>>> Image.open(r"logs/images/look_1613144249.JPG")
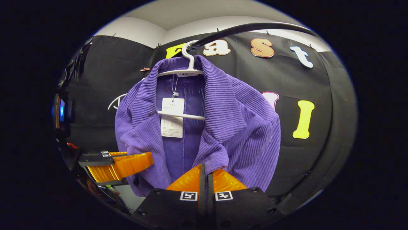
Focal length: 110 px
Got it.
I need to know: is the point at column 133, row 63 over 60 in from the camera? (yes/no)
no
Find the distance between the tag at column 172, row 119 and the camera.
8.4 in
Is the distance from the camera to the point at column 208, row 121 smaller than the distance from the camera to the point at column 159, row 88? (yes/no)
yes
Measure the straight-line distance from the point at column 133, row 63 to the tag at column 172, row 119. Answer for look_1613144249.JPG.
43.5 in
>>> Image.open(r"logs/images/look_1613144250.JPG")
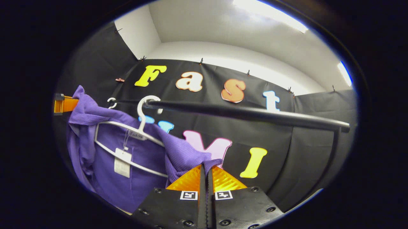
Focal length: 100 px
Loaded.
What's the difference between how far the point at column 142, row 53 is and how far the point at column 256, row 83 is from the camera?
15.4 in
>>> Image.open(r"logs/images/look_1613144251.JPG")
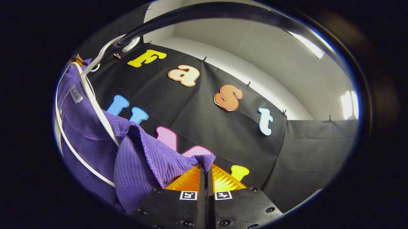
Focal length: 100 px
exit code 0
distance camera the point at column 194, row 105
24.0 in
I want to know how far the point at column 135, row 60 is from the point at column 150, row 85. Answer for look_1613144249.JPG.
42.0 in
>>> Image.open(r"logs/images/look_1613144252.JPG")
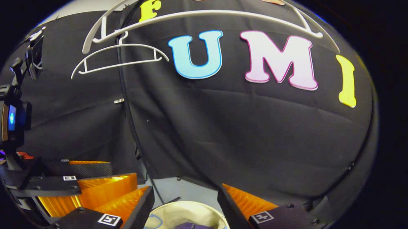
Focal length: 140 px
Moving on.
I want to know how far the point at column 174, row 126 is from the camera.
34.6 in
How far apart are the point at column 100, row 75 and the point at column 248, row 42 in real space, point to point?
35.9 in
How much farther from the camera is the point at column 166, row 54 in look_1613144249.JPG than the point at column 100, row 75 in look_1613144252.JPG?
7.1 in
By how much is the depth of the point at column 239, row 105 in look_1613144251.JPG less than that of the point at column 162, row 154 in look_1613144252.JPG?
13.2 in
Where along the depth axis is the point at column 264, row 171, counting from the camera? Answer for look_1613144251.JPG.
22.0 in
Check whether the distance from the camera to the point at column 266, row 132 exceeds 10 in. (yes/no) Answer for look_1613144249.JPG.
no
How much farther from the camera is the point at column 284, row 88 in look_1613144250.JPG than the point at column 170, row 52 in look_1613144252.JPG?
7.3 in
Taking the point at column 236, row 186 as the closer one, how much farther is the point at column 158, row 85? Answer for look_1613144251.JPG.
20.4 in
